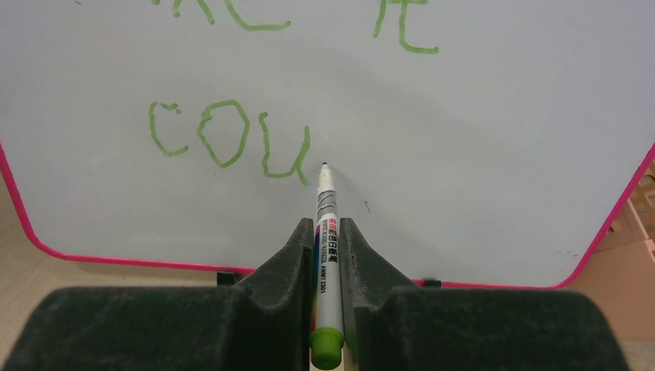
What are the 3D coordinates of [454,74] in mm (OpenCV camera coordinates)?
(74, -64, 203)

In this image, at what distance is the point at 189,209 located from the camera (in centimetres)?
24.2

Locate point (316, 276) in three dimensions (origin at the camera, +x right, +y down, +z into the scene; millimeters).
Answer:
(-3, 28, 108)

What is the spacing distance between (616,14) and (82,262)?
397 mm

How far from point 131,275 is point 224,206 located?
111 millimetres

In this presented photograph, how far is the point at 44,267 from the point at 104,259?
0.061 metres

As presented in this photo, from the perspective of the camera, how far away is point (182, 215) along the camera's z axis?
244 millimetres

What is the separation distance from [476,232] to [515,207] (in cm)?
3.2

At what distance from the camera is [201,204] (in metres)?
0.241

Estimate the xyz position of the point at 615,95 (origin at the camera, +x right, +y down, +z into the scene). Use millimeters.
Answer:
(175, -55, 210)

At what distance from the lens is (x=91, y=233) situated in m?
0.248

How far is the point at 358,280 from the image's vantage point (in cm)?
8.2

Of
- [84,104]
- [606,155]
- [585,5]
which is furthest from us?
[606,155]

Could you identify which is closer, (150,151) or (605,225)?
(150,151)

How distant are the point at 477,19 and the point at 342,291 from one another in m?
0.166

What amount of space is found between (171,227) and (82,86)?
0.338 feet

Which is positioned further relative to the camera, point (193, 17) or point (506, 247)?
point (506, 247)

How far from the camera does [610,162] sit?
0.762ft

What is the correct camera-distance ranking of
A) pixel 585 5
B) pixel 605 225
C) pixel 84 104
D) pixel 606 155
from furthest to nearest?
pixel 605 225 > pixel 606 155 > pixel 84 104 > pixel 585 5

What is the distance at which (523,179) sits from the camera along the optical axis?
0.780 ft

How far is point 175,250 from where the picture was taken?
258mm

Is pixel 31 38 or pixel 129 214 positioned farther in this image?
pixel 129 214

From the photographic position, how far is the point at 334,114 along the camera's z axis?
21.3 cm
